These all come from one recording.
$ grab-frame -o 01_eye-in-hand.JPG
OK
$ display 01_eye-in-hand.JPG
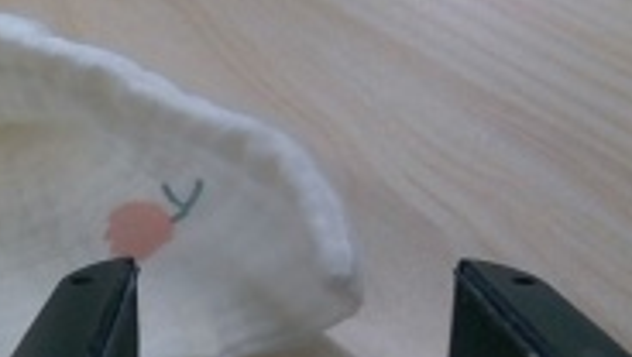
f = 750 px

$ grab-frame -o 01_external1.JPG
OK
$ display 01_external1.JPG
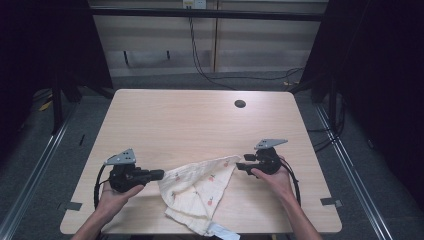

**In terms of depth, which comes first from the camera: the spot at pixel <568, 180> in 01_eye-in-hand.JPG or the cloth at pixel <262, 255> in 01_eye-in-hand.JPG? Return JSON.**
{"result": "cloth at pixel <262, 255> in 01_eye-in-hand.JPG"}

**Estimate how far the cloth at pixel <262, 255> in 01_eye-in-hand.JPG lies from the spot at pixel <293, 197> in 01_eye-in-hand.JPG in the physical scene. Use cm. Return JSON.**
{"result_cm": 1.3}

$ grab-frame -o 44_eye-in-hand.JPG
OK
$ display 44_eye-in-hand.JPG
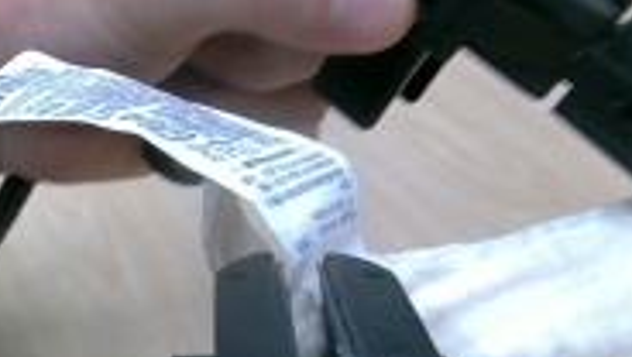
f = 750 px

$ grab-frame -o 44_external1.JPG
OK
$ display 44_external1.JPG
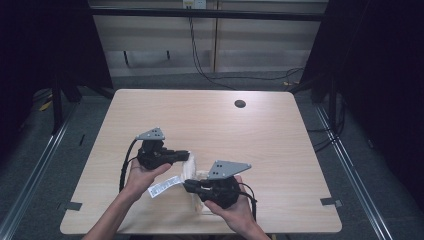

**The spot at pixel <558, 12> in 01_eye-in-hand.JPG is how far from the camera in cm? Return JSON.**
{"result_cm": 18.5}

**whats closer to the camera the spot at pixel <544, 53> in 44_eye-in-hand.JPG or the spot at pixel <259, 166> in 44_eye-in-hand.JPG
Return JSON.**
{"result": "spot at pixel <259, 166> in 44_eye-in-hand.JPG"}

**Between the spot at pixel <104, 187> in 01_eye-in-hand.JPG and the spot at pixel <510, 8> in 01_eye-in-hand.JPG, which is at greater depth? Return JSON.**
{"result": "spot at pixel <510, 8> in 01_eye-in-hand.JPG"}

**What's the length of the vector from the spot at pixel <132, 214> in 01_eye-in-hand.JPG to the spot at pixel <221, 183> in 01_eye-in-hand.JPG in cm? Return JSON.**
{"result_cm": 2.5}

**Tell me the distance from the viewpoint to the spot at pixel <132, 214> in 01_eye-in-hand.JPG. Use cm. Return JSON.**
{"result_cm": 14.2}

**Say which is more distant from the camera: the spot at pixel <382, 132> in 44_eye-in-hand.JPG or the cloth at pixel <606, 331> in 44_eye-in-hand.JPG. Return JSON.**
{"result": "spot at pixel <382, 132> in 44_eye-in-hand.JPG"}

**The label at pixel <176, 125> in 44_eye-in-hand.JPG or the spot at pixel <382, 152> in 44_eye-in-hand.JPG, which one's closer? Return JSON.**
{"result": "label at pixel <176, 125> in 44_eye-in-hand.JPG"}

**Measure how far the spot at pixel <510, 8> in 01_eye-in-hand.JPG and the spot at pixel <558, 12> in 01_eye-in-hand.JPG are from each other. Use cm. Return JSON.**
{"result_cm": 1.1}

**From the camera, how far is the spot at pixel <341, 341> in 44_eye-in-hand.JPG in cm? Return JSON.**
{"result_cm": 8.6}

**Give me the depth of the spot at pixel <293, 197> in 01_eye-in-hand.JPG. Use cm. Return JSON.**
{"result_cm": 11.4}

